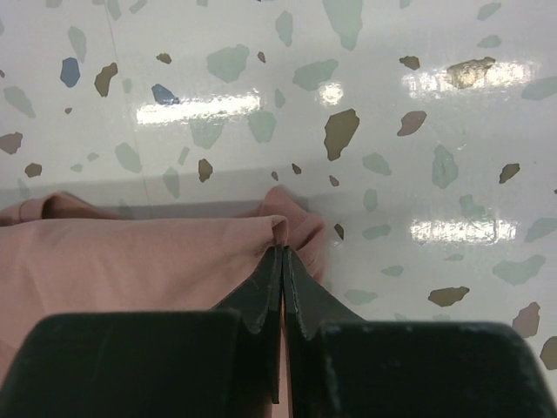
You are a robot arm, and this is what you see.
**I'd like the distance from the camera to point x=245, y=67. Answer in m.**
I'd estimate 0.162 meters.

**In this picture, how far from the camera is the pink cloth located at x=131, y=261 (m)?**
It's about 0.167 meters away.

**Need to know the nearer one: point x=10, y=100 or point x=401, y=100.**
Point x=401, y=100 is closer to the camera.

